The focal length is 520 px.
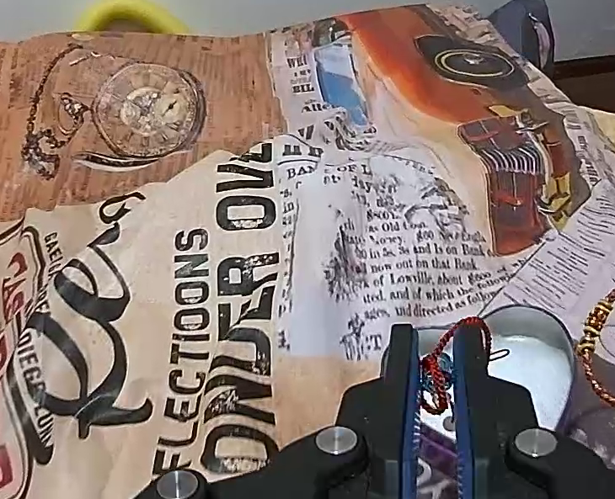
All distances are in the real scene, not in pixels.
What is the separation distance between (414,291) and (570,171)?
8.26 inches

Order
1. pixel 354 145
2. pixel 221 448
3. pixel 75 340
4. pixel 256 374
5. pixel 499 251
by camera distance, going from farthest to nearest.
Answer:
pixel 354 145 > pixel 499 251 > pixel 75 340 > pixel 256 374 > pixel 221 448

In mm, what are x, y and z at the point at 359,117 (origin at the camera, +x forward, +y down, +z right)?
(575, -150, 56)

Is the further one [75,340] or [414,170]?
[414,170]

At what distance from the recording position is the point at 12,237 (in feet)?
1.42

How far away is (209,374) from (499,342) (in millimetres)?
157

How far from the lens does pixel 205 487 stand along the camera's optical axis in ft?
0.26

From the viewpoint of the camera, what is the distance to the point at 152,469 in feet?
0.75

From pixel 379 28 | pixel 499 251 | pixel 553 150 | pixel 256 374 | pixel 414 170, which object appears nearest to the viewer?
pixel 256 374

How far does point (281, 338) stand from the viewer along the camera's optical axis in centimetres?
28.6

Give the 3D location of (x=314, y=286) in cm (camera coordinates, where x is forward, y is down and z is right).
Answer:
(30.4, 2.2, 0.4)

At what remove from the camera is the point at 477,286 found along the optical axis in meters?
0.32

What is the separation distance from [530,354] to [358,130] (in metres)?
0.35

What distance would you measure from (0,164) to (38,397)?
0.33m

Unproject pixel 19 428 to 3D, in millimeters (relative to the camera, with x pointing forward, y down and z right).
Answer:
(263, 106, -178)

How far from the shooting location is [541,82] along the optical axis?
600 mm

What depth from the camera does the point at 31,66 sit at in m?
0.53

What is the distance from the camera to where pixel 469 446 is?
83 mm

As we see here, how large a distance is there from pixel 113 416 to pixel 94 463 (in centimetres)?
3.0

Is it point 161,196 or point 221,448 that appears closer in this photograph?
point 221,448

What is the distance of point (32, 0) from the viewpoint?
109.5 centimetres

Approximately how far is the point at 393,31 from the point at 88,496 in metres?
0.67

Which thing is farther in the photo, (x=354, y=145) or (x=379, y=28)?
(x=379, y=28)
